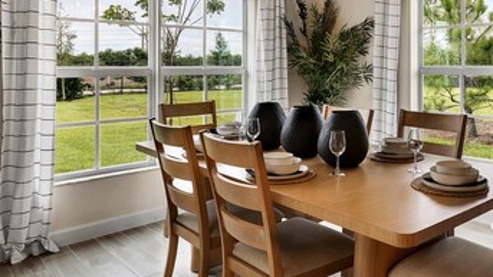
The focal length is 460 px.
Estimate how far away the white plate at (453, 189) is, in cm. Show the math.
Opposite edges: (418, 184), (488, 186)
Physical size ≈ 28.2 cm
Size in pixels = sqrt((488 - 418)^2 + (186 - 184)^2) = 70 px
Distance = focal length * physical size / size in pixels = 460 * 28.2 / 70 = 185.3 cm
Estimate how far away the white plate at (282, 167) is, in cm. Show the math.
Opposite edges: (265, 165), (301, 163)
Physical size ≈ 16.2 cm
Size in pixels = sqrt((301 - 265)^2 + (165 - 163)^2) = 36 px
Distance = focal length * physical size / size in pixels = 460 * 16.2 / 36 = 207.0 cm
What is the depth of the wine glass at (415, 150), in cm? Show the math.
Opposite edges: (415, 128), (416, 174)
Physical size ≈ 23.9 cm
Size in pixels = sqrt((416 - 415)^2 + (174 - 128)^2) = 46 px
Distance = focal length * physical size / size in pixels = 460 * 23.9 / 46 = 239.0 cm
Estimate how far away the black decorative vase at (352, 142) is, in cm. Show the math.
Opposite edges: (343, 108), (343, 169)
Physical size ≈ 30.5 cm
Size in pixels = 169 - 108 = 61 px
Distance = focal length * physical size / size in pixels = 460 * 30.5 / 61 = 230.0 cm
